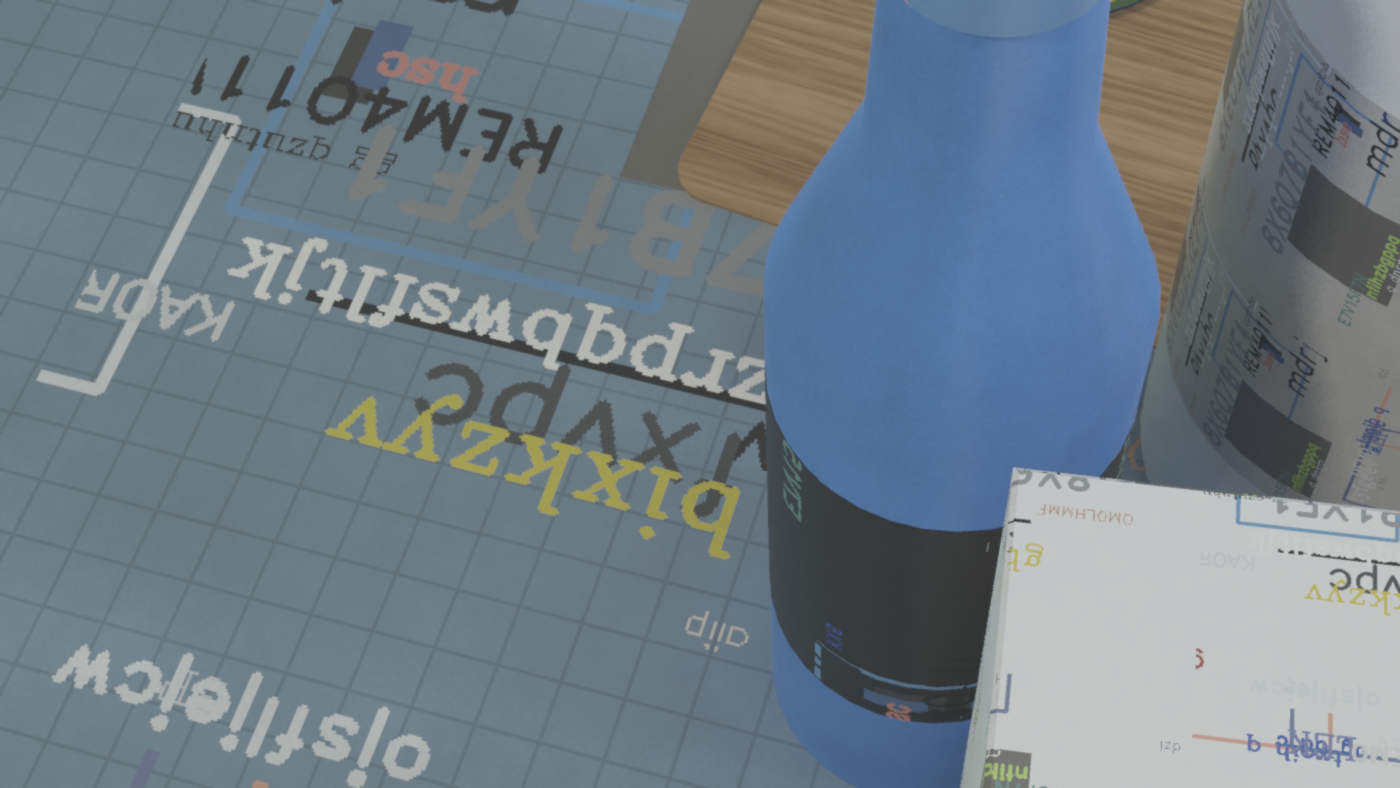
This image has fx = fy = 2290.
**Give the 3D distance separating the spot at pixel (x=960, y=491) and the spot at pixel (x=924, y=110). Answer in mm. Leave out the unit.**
71

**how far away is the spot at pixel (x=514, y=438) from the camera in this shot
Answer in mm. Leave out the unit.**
496

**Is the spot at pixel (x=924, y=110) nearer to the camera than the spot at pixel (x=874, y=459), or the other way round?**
spot at pixel (x=924, y=110)

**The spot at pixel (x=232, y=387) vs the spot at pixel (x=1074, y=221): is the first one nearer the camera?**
nope

